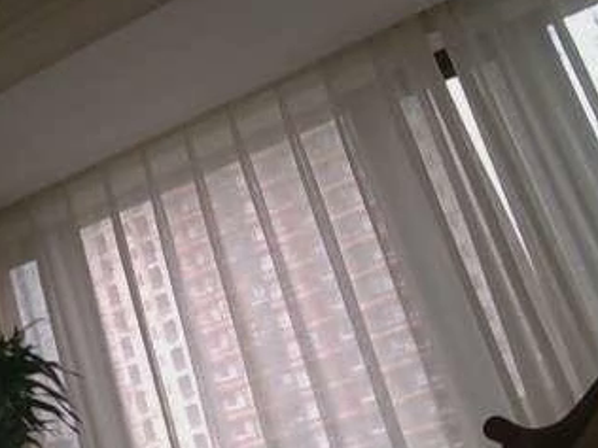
pixel <129, 441> z-depth: 2.6 metres
camera-to-pixel <229, 195> distance: 2.8 metres
depth to pixel <523, 104>: 2.6 metres
camera-to-pixel <21, 144> distance: 2.4 metres
